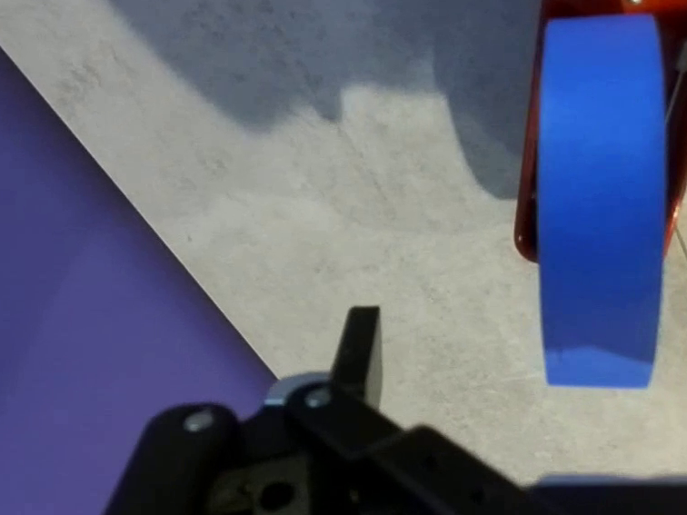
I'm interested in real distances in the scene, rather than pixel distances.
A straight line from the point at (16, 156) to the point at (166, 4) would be 11 cm long.
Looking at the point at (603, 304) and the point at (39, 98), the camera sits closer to the point at (603, 304).
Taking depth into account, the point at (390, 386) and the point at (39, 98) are 21 cm apart.
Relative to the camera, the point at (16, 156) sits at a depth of 32 cm.
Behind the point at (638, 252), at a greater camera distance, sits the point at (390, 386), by 22 cm.
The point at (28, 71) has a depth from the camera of 30 cm.
